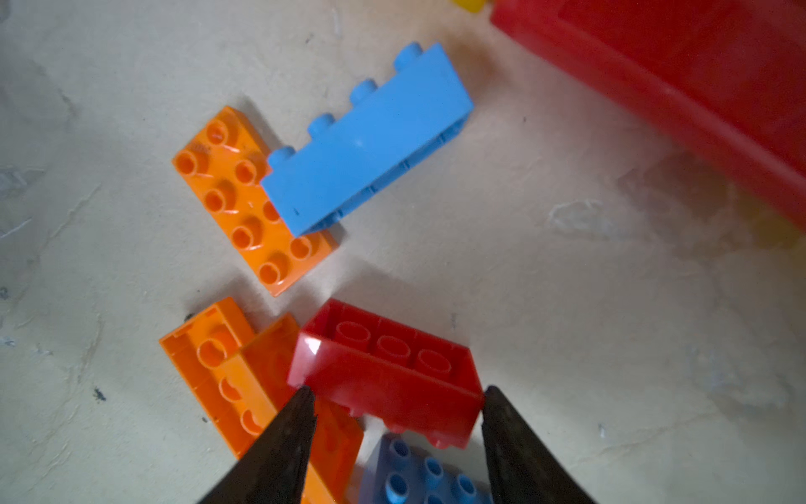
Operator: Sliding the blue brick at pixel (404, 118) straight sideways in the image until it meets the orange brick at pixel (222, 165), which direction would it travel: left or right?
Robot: left
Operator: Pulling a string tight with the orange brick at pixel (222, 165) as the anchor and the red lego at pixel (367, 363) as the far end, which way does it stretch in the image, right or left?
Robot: right
